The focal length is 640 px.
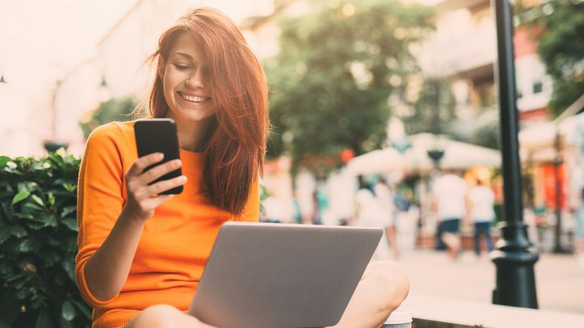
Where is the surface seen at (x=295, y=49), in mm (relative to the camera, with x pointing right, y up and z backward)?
(144, 4256, -23672)

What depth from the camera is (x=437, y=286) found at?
9.02 meters

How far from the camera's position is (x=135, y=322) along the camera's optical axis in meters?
1.62

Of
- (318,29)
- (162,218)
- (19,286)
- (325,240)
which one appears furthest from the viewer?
(318,29)

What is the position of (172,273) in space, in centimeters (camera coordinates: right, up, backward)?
(-38, -35, -202)

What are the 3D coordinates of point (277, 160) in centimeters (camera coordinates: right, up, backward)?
(-70, 17, -3097)

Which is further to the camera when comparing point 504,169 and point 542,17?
point 542,17

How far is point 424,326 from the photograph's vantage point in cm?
316

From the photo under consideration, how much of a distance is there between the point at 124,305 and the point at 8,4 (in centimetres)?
904

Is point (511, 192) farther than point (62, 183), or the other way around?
point (511, 192)

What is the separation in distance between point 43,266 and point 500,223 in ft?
10.5

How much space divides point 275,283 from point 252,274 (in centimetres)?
9

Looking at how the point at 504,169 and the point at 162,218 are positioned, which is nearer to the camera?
the point at 162,218

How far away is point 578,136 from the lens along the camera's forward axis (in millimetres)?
8445

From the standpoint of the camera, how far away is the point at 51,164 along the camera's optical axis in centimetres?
308

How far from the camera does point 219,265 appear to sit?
1.57m

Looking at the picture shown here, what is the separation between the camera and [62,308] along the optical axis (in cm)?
292

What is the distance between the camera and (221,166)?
220 centimetres

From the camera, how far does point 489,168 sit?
25.0 meters

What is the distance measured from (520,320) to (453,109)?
24.8 m

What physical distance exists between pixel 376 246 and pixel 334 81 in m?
20.7

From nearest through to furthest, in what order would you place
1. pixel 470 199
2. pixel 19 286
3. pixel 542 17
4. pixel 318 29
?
1. pixel 19 286
2. pixel 470 199
3. pixel 542 17
4. pixel 318 29

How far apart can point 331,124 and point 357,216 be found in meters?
10.3
